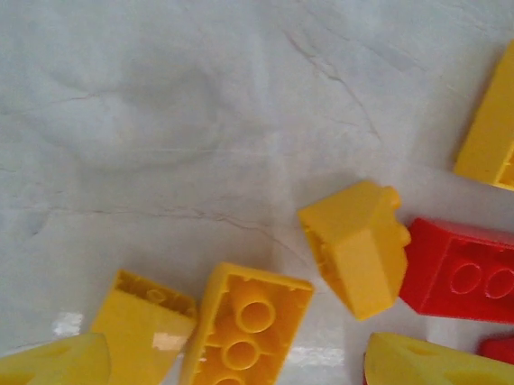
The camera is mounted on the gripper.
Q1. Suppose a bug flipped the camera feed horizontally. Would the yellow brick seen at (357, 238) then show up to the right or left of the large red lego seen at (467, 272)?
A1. right

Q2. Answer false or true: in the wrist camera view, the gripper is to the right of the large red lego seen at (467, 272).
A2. false

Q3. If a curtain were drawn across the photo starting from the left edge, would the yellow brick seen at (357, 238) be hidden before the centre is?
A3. no

